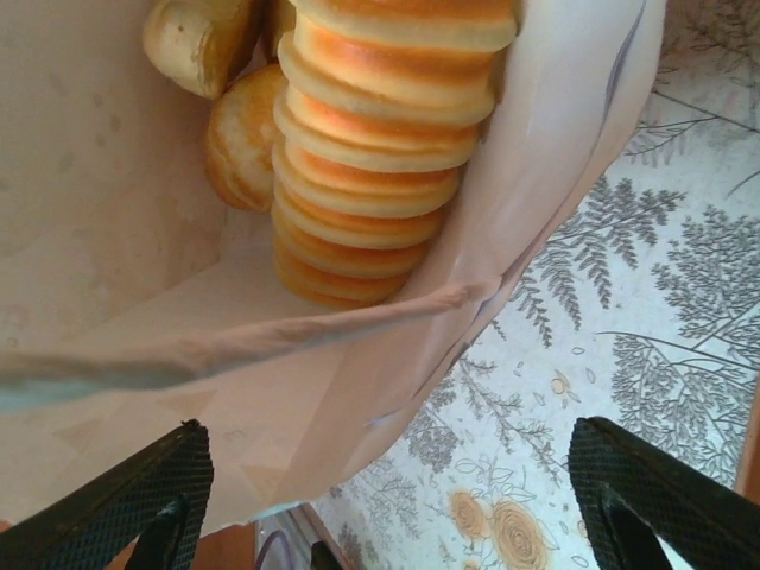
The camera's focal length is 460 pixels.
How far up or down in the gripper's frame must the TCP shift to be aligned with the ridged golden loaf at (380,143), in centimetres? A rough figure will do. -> It's 5 cm up in the gripper's frame.
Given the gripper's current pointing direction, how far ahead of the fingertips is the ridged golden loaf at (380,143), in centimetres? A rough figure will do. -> Something like 6 cm.
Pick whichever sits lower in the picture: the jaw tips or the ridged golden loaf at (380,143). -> In the picture, the jaw tips appear lower than the ridged golden loaf at (380,143).
